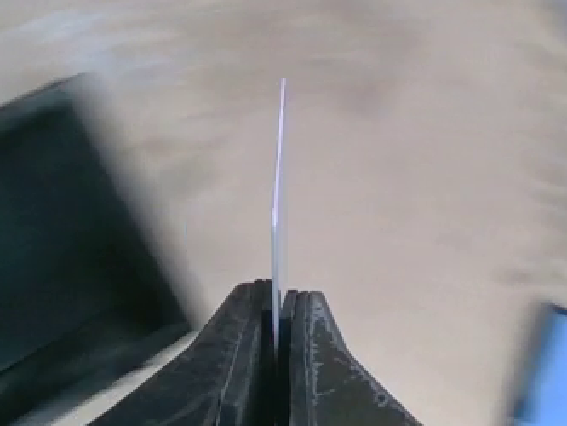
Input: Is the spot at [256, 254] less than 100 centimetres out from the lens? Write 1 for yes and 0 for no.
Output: 1
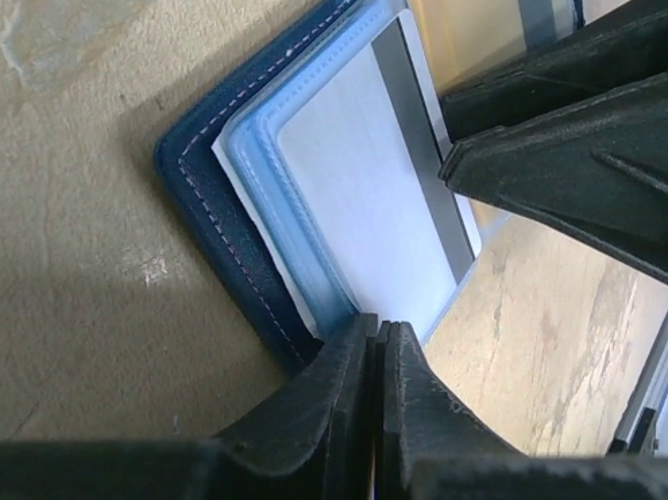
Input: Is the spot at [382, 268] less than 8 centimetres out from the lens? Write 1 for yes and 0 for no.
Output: 0
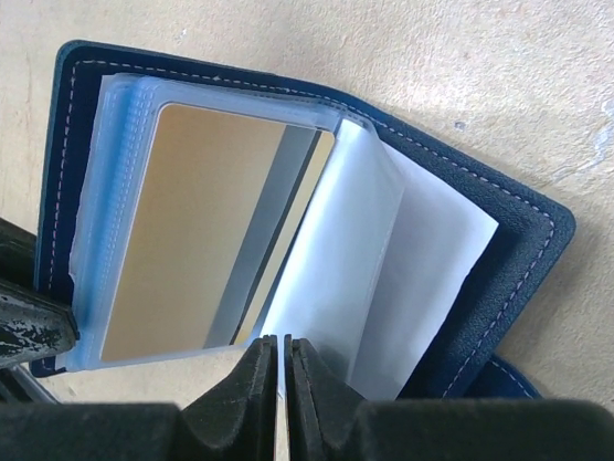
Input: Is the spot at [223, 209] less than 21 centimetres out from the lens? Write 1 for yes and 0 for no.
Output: 1
